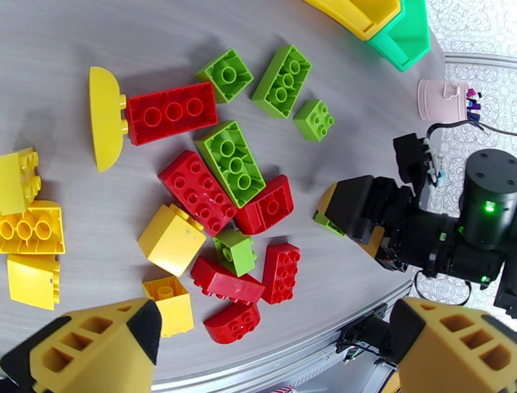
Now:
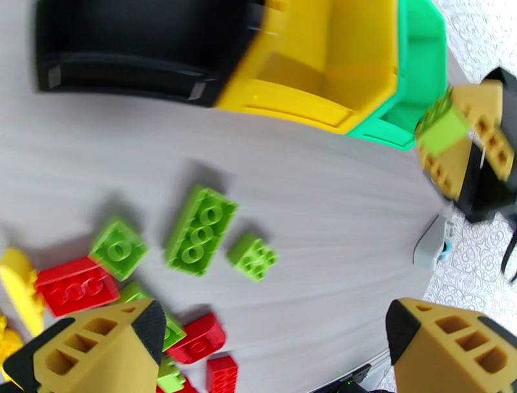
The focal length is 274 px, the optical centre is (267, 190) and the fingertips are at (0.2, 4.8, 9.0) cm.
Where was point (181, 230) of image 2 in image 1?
[273, 72]
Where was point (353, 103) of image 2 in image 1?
[373, 16]
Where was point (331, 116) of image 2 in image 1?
[359, 22]
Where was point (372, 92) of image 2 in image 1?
[385, 9]
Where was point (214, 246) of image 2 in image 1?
[294, 93]
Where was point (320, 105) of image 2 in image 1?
[353, 9]
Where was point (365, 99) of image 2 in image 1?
[380, 14]
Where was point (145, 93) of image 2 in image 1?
out of view
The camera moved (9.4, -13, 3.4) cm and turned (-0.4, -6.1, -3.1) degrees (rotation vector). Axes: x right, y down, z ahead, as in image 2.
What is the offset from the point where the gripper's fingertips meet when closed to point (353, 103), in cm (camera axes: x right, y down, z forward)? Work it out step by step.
In image 1: (373, 16)
Lens distortion: too large to triangulate
Depth ≈ 20.8 cm
Right of the camera ≈ 7.1 cm
Down from the camera ≈ -7.1 cm
Offset = (right, down, depth) - fingertips = (7.1, -7.1, 20.8) - (0.2, 4.8, 9.0) = (6.9, -11.9, 11.8) cm
Would the fingertips close on that exact spot? no
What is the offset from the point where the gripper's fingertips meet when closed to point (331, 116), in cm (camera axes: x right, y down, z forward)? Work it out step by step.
In image 1: (359, 22)
Lens distortion: too large to triangulate
Depth ≈ 20.3 cm
Right of the camera ≈ 5.0 cm
Down from the camera ≈ -5.7 cm
Offset = (right, down, depth) - fingertips = (5.0, -5.7, 20.3) - (0.2, 4.8, 9.0) = (4.8, -10.5, 11.3) cm
Would the fingertips close on that exact spot? no
